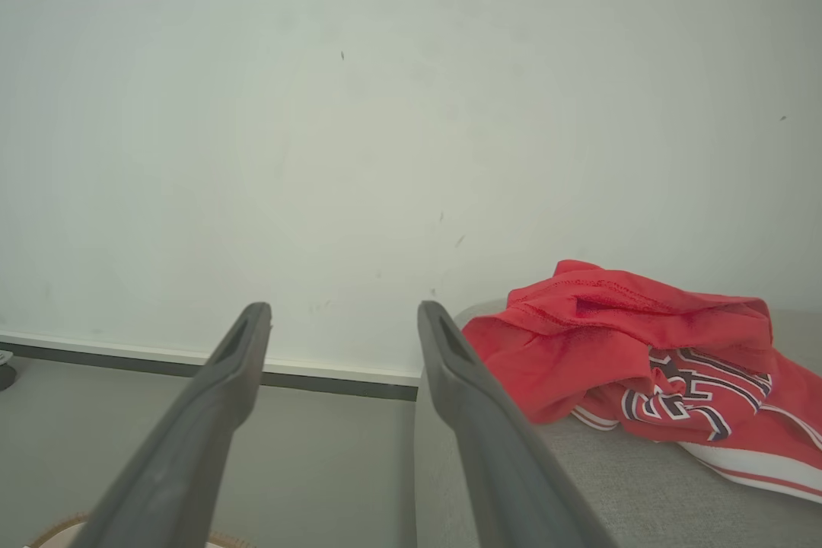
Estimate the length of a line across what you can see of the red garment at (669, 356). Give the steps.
Actual size ≈ 9.8 cm
Endpoints: (648, 437), (687, 292)
Size in pixels = √((687 - 648)² + (437 - 292)²) = 150 px
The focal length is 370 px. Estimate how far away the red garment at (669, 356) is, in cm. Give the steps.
Depth = focal length · actual size / size in pixels = 370 · 9.8 / 150 = 24.2 cm
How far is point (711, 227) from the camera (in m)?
0.492
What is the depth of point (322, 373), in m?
0.707
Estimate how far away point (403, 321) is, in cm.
63.8
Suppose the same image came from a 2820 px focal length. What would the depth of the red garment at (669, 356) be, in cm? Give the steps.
Depth = focal length · actual size / size in pixels = 2820 · 9.8 / 150 = 184.2 cm
